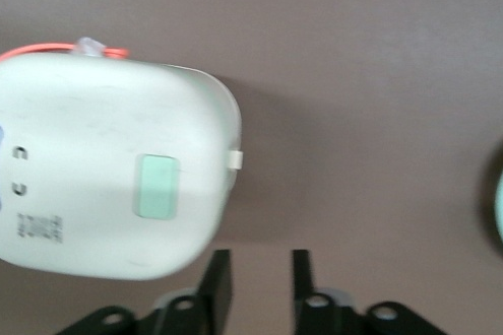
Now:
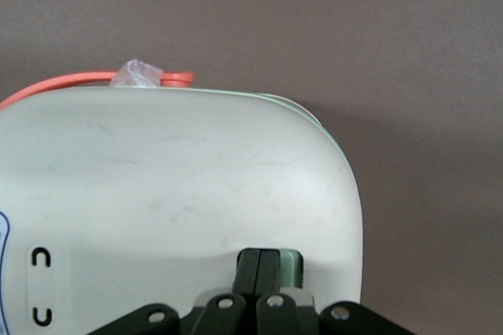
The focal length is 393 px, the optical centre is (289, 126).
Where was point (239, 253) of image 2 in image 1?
[138, 156]
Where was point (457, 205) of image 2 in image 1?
[335, 163]
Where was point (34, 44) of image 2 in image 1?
[16, 15]
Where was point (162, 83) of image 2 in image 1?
[105, 54]
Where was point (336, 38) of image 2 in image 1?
[252, 30]
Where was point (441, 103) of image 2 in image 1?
[327, 86]
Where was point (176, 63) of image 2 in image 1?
[128, 40]
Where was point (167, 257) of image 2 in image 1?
[97, 157]
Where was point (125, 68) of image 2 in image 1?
[81, 42]
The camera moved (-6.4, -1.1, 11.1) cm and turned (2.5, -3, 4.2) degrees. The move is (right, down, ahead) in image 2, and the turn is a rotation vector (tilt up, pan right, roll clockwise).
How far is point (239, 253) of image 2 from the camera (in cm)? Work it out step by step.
In image 1: (138, 156)
Lens distortion: small
Corrected for the turn = (138, 156) rotated by (-2.5, 3, -4.2) degrees = (164, 183)
Shift in x = 164 − 239 = -75 px
Pixels from centre = 164 − 289 = -125 px
Depth = (focal length × move right − pixels from centre × move ahead) ÷ shift = (393 × (-6.4) − (-125) × 11.1) ÷ (-75) = (-2515.2 − (-1387.5)) ÷ (-75) = -1127.7 ÷ (-75) = 15.0 cm
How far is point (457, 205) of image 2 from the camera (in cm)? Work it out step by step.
In image 1: (335, 163)
Lens distortion: small
Corrected for the turn = (335, 163) rotated by (-2.5, 3, -4.2) degrees = (360, 176)
Shift in x = 360 − 457 = -97 px
Pixels from centre = 360 − 289 = 71 px
Depth = (focal length × move right − pixels from centre × move ahead) ÷ shift = (393 × (-6.4) − 71 × 11.1) ÷ (-97) = (-2515.2 − 788.1) ÷ (-97) = -3303.3 ÷ (-97) = 34.1 cm
